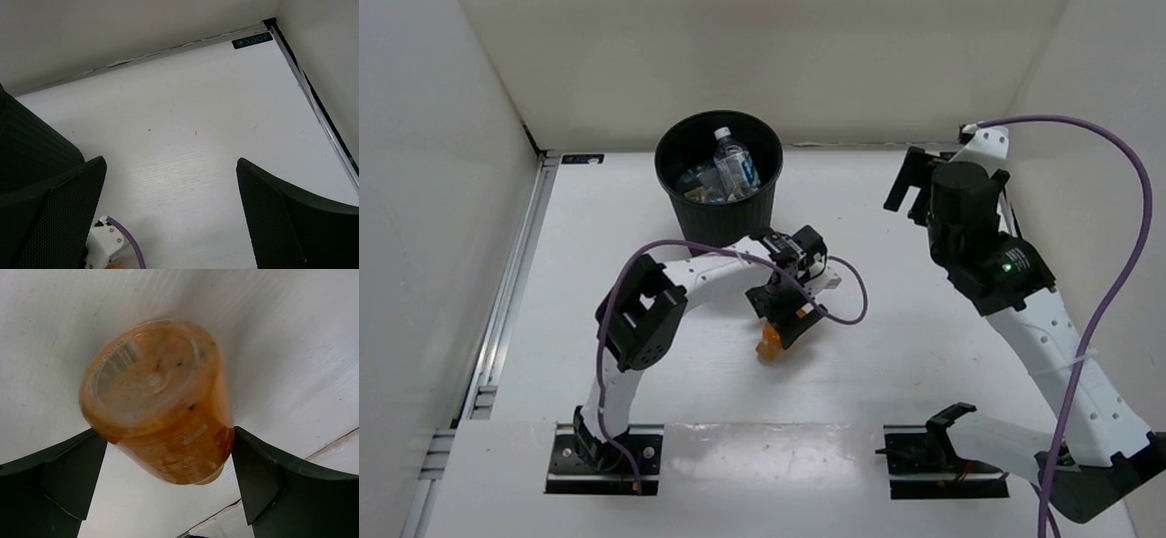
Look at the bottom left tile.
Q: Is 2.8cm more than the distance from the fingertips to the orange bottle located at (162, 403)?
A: no
